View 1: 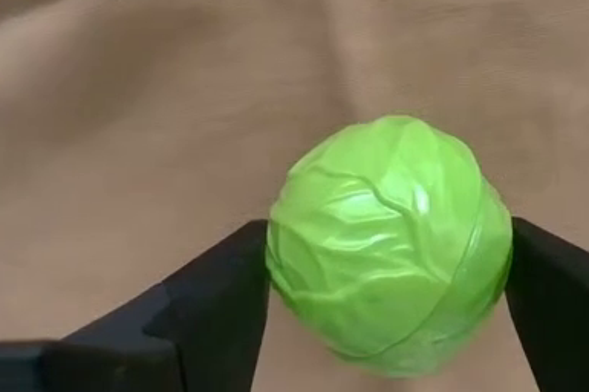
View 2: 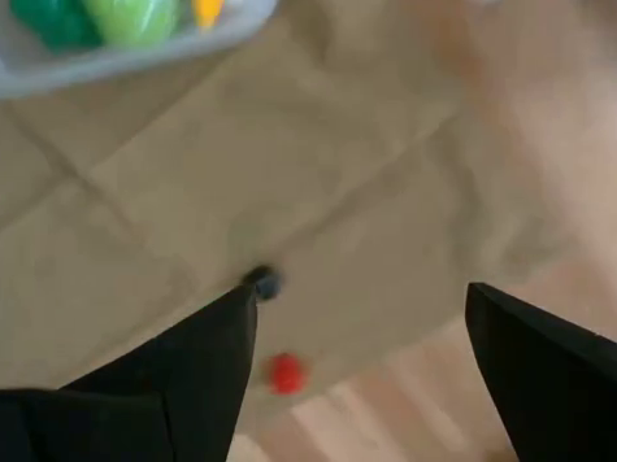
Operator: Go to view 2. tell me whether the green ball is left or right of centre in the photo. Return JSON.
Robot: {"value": "left"}
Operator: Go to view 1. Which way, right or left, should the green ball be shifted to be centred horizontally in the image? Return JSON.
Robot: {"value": "left"}
